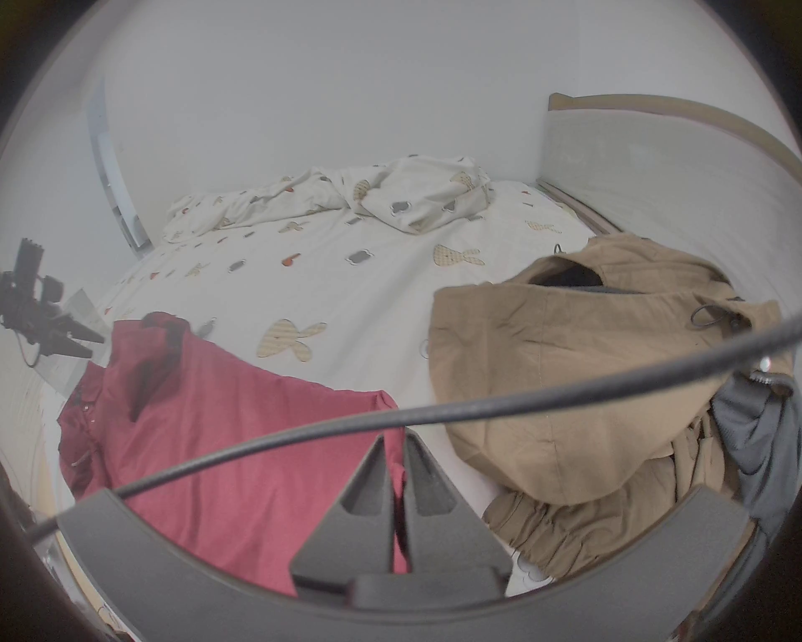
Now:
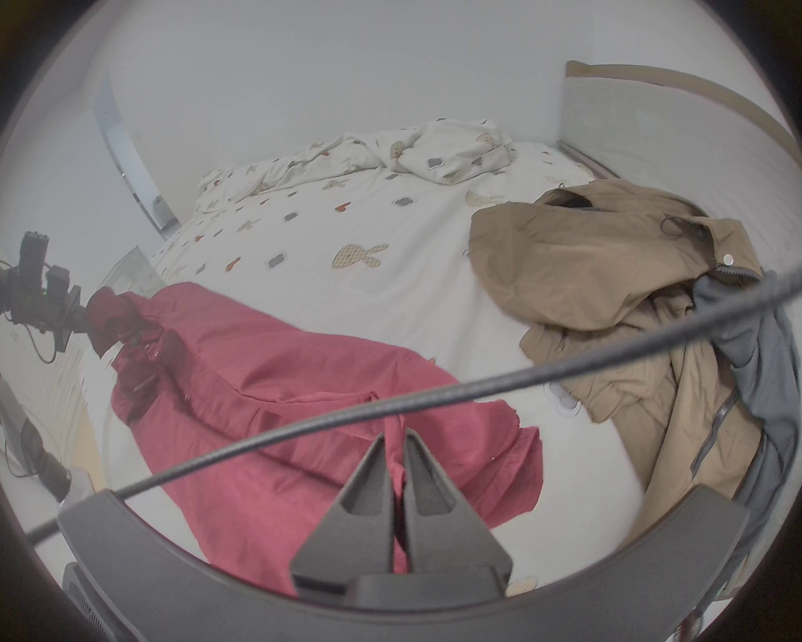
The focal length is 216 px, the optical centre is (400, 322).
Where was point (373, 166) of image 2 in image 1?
[336, 207]
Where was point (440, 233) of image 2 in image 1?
[394, 309]
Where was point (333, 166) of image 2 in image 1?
[295, 204]
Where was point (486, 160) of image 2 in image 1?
[460, 203]
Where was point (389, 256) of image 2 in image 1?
[325, 343]
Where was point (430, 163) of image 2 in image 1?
[394, 208]
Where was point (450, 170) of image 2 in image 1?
[417, 217]
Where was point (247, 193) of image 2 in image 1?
[210, 227]
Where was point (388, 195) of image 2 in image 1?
[343, 247]
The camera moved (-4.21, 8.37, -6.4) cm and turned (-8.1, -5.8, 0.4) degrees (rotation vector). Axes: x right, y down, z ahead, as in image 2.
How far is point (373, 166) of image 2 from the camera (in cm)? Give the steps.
Match in image 1: (336, 207)
Lens distortion: too large to triangulate
Estimated depth ≈ 58.5 cm
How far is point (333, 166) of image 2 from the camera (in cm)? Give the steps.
Match in image 1: (295, 204)
Lens distortion: too large to triangulate
Estimated depth ≈ 61.4 cm
